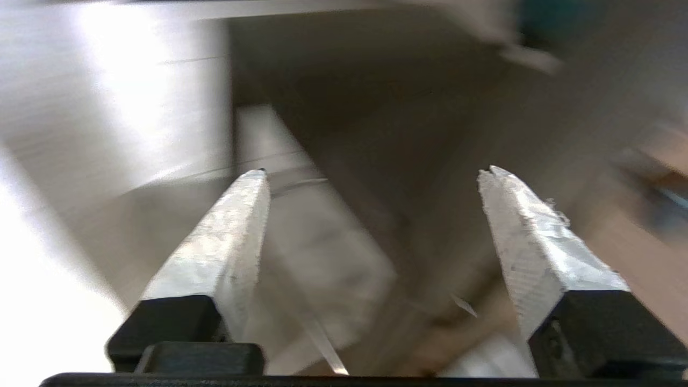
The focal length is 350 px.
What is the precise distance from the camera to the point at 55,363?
638mm

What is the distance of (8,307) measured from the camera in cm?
68.1

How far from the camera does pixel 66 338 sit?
25.87 inches

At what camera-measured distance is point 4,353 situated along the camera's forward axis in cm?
63.9

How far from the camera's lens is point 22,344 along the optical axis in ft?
2.12

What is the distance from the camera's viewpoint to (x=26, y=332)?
0.66 m

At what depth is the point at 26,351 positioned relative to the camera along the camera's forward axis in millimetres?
642
